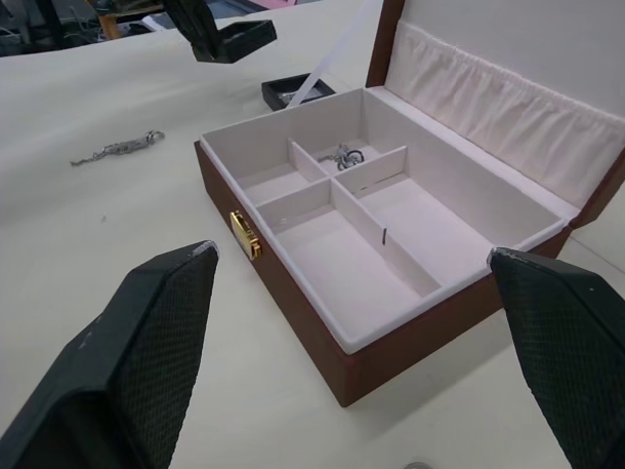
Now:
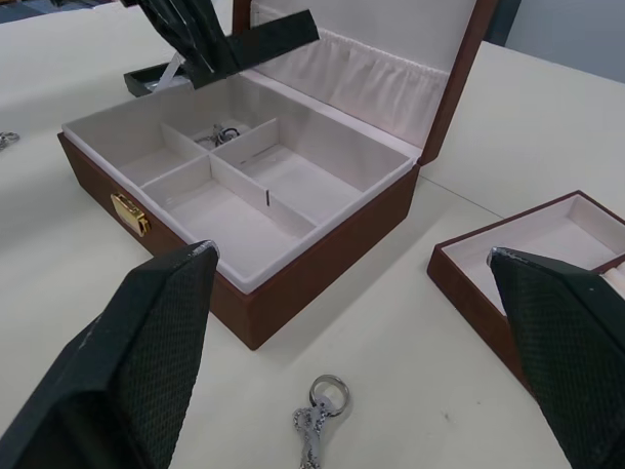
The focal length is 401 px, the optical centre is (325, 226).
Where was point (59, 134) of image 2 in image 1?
[196, 143]
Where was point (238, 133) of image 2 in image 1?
[362, 157]
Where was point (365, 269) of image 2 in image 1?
[483, 338]
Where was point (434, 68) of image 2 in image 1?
[616, 115]
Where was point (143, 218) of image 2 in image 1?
[256, 242]
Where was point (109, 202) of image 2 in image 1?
[228, 219]
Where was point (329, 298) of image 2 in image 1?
[436, 365]
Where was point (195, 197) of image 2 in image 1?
[309, 220]
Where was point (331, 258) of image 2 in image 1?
[447, 323]
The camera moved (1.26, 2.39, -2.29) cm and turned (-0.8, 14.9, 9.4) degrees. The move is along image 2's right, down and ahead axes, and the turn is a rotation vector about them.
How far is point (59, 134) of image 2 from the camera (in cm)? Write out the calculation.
In image 1: (196, 143)
Lens distortion: small
With the camera's turn undone = (196, 143) rotated by (0.8, -14.9, -9.4) degrees = (52, 160)
Disparity in y = 160 − 134 = 26 px
Pixels from centre = 160 − 226 = -66 px
Depth = (focal length × move down − pixels from centre × move ahead) ÷ disparity = (401 × 2.39 − (-66) × (-2.29)) ÷ 26 = (958.39 − 151.14) ÷ 26 = 807.25 ÷ 26 = 31.0 cm
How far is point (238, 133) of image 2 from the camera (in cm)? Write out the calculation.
In image 1: (362, 157)
Lens distortion: small
With the camera's turn undone = (362, 157) rotated by (0.8, -14.9, -9.4) degrees = (245, 154)
Disparity in y = 154 − 133 = 21 px
Pixels from centre = 154 − 226 = -72 px
Depth = (focal length × move down − pixels from centre × move ahead) ÷ disparity = (401 × 2.39 − (-72) × (-2.29)) ÷ 21 = (958.39 − 164.88) ÷ 21 = 793.51 ÷ 21 = 37.8 cm
